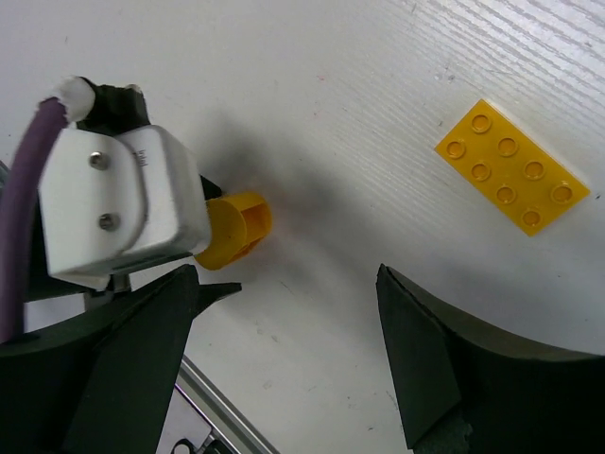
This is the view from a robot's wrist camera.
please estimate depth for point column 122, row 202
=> About 11.2 cm.
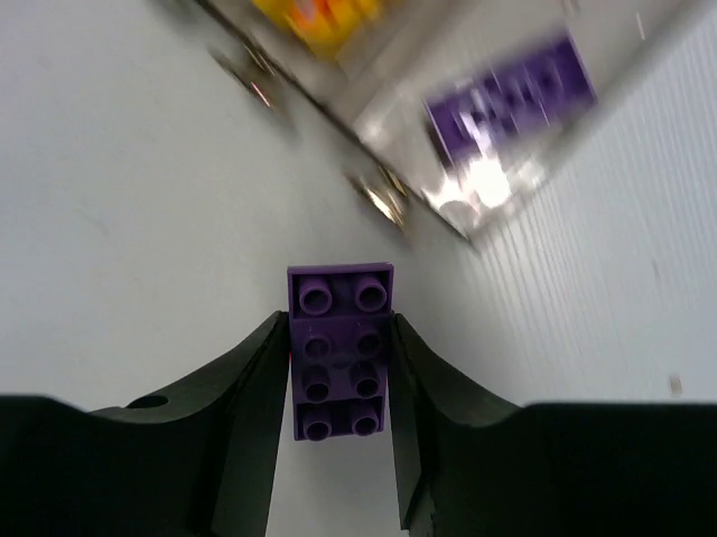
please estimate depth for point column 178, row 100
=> About 23.6 cm.
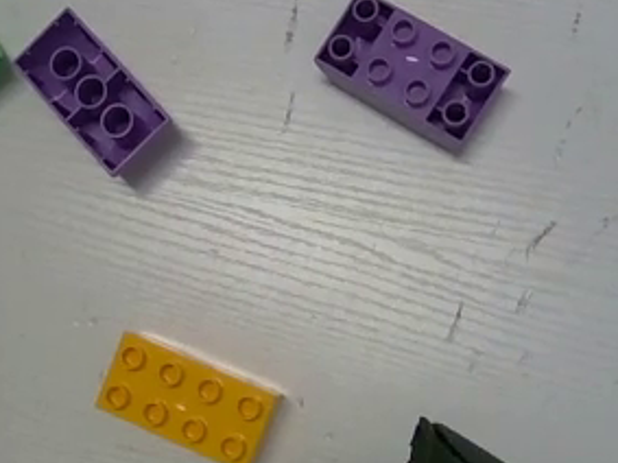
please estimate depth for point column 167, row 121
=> About 32.6 cm.
